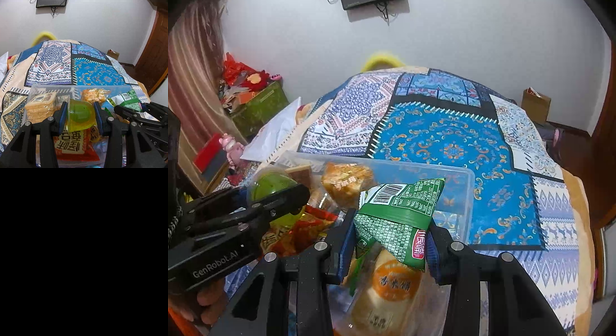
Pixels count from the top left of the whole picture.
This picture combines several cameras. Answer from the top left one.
1. Estimate, in the real 3D scene, the distance from the spot at (54, 131) to the spot at (45, 99).
[a] 15 millimeters
[b] 31 millimeters
[c] 67 millimeters
[d] 143 millimeters
[c] 67 millimeters
2. Estimate, in the real 3D scene, the distance from the translucent green dome-shaped jelly cup located at (81, 115) to the spot at (64, 118).
[a] 21 millimeters
[b] 5 millimeters
[c] 2 millimeters
[d] 10 millimeters
[a] 21 millimeters
3. Estimate, in the real 3D scene, the distance from the spot at (86, 42) to the spot at (100, 38).
[a] 172 millimeters
[b] 254 millimeters
[c] 559 millimeters
[d] 377 millimeters
[b] 254 millimeters
4. Estimate, in the real 3D scene, the distance from the spot at (114, 83) to the spot at (88, 70).
[a] 112 millimeters
[b] 71 millimeters
[a] 112 millimeters
5. Can you tell how much farther the camera is from the spot at (86, 42) than from the translucent green dome-shaped jelly cup located at (81, 115)?
[a] 543 millimeters
[b] 1081 millimeters
[c] 384 millimeters
[d] 766 millimeters
[b] 1081 millimeters
6. Which is further into the scene, the spot at (54, 131) or the spot at (88, 70)?
[a] the spot at (54, 131)
[b] the spot at (88, 70)
[b] the spot at (88, 70)
7. Find the difference in distance from the camera, the spot at (114, 83) versus the spot at (64, 118).
[a] 202 millimeters
[b] 126 millimeters
[a] 202 millimeters
